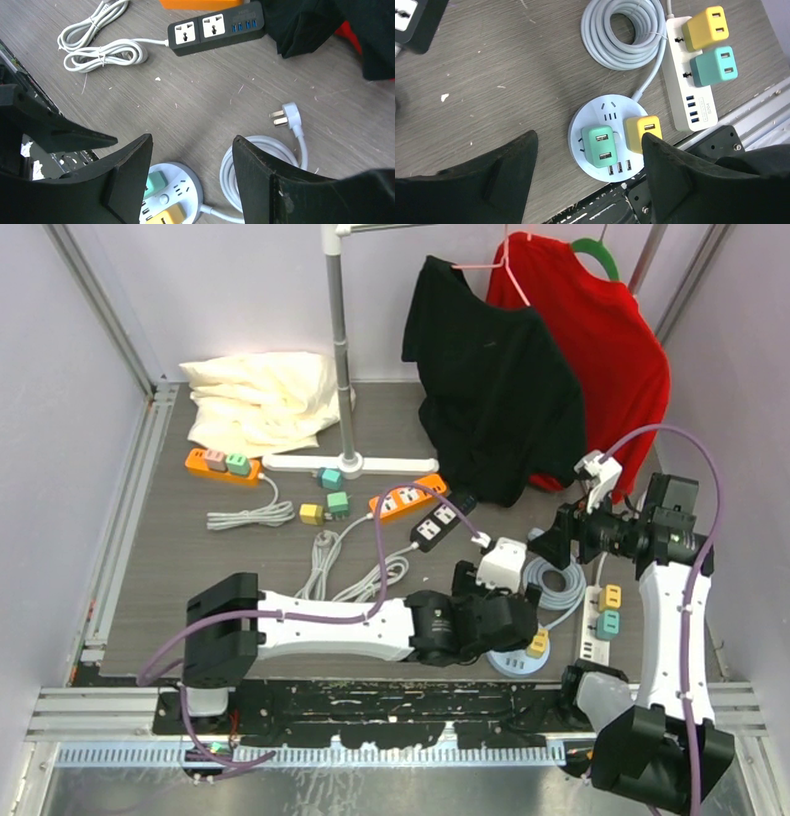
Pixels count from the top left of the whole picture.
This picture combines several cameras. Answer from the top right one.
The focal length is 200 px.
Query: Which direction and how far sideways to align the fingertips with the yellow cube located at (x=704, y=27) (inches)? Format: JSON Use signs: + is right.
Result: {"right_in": 5.4}
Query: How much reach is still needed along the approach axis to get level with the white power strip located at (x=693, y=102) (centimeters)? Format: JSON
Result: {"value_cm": 10.4}
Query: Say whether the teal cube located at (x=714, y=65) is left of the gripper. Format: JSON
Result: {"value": false}
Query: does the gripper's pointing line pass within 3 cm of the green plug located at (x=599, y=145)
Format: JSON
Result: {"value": false}
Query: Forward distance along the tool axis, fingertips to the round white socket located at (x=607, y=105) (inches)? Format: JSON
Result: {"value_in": 3.3}
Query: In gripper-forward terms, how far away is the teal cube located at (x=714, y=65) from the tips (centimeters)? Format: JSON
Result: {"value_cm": 11.3}
